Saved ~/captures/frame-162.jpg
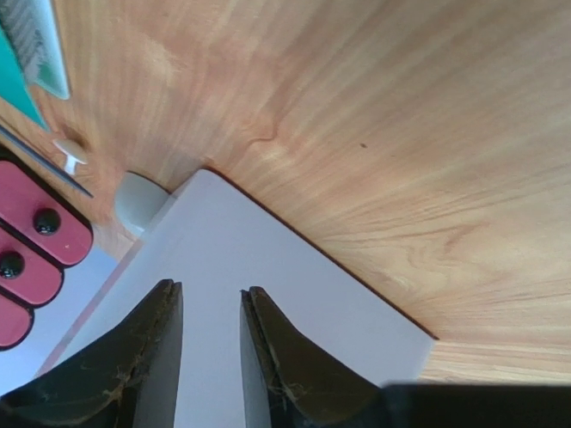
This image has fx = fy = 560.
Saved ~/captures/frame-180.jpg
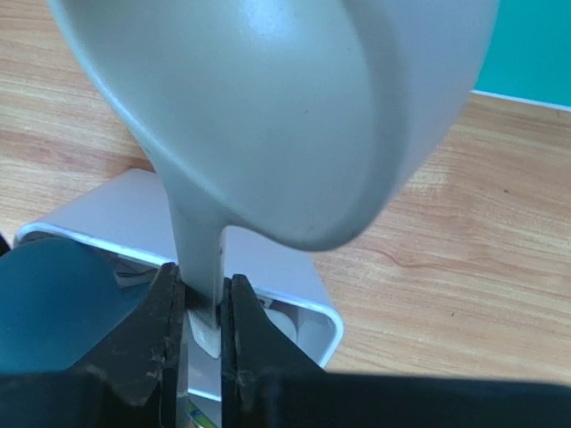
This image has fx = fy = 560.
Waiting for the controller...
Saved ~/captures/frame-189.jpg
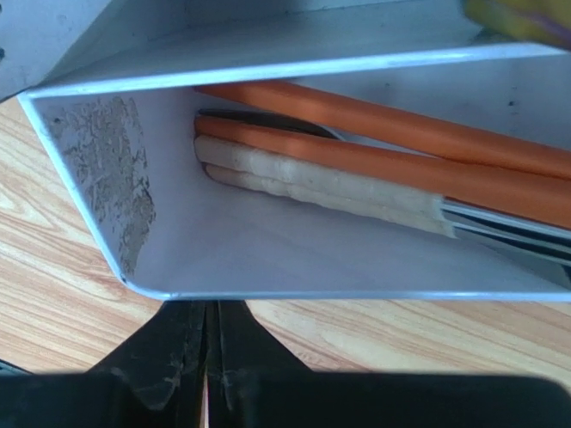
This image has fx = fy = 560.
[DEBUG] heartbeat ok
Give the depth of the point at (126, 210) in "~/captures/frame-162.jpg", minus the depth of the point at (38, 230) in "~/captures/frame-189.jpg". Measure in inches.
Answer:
5.3 in
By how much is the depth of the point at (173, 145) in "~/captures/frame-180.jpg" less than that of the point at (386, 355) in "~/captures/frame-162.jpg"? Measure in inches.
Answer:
6.3 in
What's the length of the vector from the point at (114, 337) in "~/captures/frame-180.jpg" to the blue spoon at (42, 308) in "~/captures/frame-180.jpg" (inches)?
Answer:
2.0 in
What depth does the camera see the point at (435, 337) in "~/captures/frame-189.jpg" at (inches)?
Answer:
7.7 in
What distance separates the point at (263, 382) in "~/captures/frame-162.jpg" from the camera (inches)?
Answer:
3.2 in
